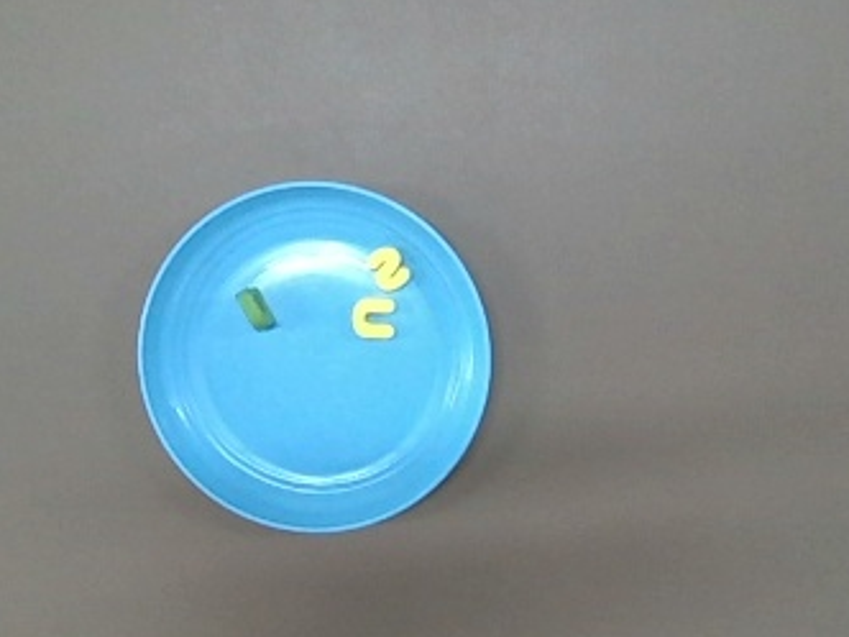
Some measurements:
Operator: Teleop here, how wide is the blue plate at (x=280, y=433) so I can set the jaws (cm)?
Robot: Maybe 19.7 centimetres.
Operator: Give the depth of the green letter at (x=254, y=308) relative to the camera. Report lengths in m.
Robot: Maybe 0.560 metres.
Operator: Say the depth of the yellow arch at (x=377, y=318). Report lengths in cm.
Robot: The yellow arch at (x=377, y=318) sits about 56.3 centimetres away.
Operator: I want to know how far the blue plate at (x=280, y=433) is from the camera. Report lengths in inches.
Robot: About 22.6 inches from the camera.
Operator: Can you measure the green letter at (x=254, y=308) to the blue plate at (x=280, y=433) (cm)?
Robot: It's about 7.4 centimetres.
